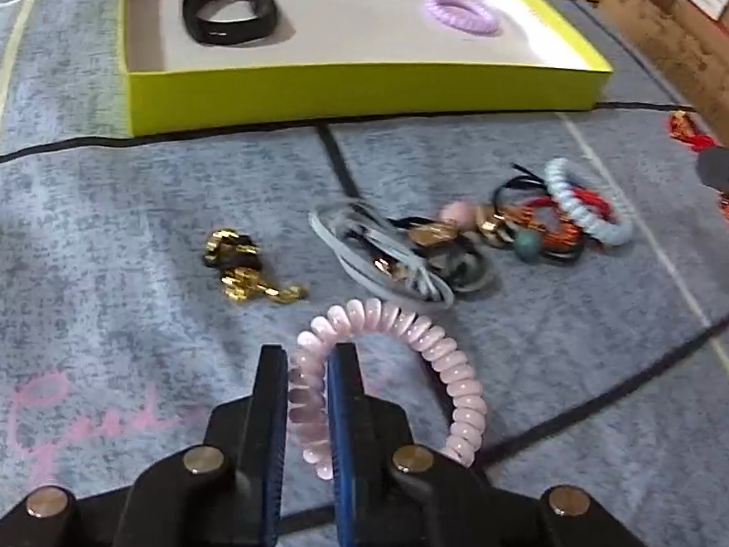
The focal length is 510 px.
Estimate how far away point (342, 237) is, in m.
0.192
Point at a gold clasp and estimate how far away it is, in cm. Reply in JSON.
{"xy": [246, 278], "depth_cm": 17.2}
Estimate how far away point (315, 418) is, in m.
0.119
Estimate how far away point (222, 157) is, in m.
0.213
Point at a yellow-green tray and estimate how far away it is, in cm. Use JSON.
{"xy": [353, 93], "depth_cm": 22.6}
